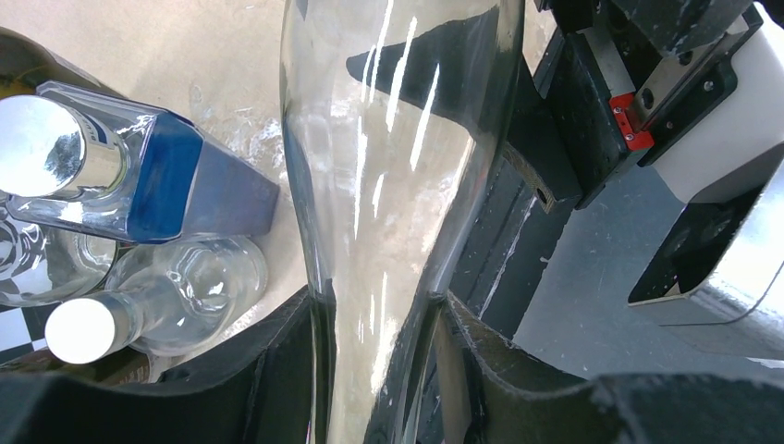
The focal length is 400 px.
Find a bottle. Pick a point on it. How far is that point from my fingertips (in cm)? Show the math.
Where the fingertips would meet: pixel (376, 290), depth ≈ 14.8 cm
Bottle: pixel (116, 173), depth ≈ 15.2 cm
Forward = object depth − fingertip depth = 15.2 − 14.8 = 0.4 cm
Right of the fingertips ≈ -10.1 cm
Down from the fingertips ≈ -4.4 cm
Distance = √(forward² + right² + down²) = √(0.4² + (-10.1)² + (-4.4)²) = 11.0 cm
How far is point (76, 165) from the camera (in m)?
0.13
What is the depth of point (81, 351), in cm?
19.4
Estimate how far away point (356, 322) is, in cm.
11.5
